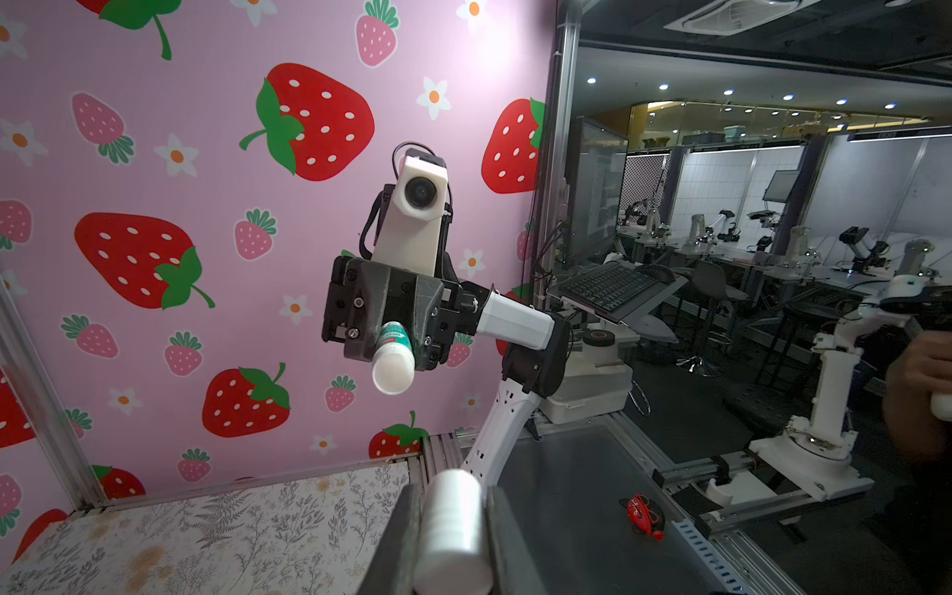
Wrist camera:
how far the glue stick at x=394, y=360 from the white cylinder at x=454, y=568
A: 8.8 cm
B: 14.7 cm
B: 14.7 cm

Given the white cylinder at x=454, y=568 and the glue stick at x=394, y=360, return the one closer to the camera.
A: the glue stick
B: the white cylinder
B: the white cylinder

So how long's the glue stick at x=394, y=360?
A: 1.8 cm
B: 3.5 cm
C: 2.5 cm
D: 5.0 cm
D: 5.0 cm

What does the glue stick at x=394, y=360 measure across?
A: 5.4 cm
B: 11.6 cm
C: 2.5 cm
C: 2.5 cm

